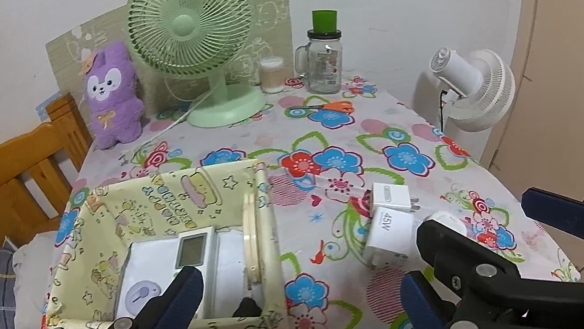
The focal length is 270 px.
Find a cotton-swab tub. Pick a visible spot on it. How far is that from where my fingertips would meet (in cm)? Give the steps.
Where the fingertips would meet: at (299, 265), depth ≈ 13.1 cm
Cotton-swab tub: at (273, 74), depth ≈ 55.8 cm
Forward = object depth − fingertip depth = 55.8 − 13.1 = 42.7 cm
Right of the fingertips ≈ -5.9 cm
Down from the fingertips ≈ -30.6 cm
Distance = √(forward² + right² + down²) = √(42.7² + (-5.9)² + (-30.6)²) = 52.9 cm
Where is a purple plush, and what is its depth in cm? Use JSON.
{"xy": [114, 96], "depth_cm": 42.1}
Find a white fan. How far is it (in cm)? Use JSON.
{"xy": [476, 83], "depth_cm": 62.7}
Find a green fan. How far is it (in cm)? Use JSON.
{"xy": [192, 35], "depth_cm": 32.4}
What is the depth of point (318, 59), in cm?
51.3
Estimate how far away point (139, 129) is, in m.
0.49
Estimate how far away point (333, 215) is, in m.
0.32
